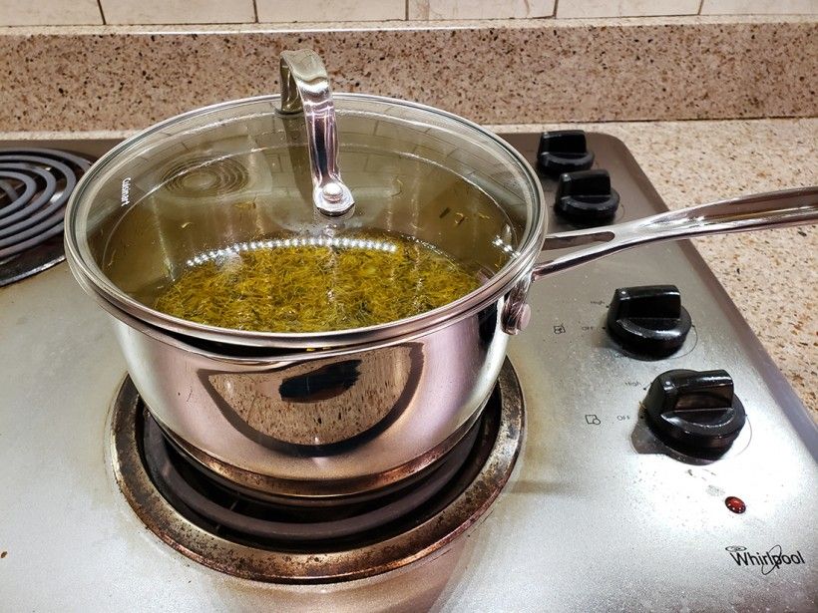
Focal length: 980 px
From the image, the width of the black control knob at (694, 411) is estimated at 44 mm.
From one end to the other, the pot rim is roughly 168 mm.
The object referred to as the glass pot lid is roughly 224 mm long.
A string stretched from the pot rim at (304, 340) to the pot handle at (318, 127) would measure 118 mm.
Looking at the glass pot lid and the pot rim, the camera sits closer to the pot rim.
